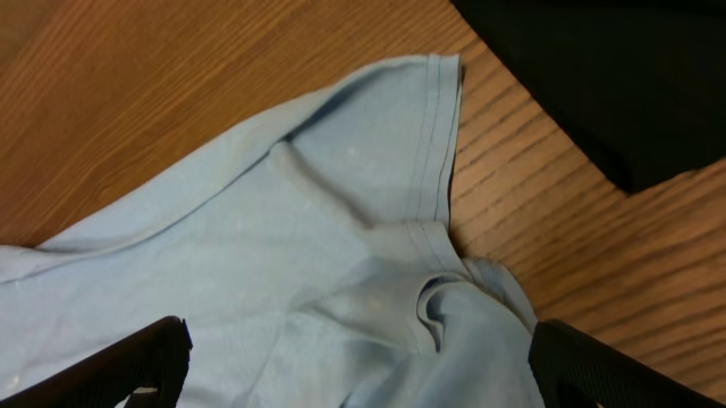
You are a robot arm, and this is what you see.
(1) Tool tip moves 3 inches along its heading. Still short of the black garment at 616,62 afterwards? (yes/no)
Solution: yes
(2) distance left right from fingers to the black garment at 616,62 (inches)?
Solution: 4.5 inches right
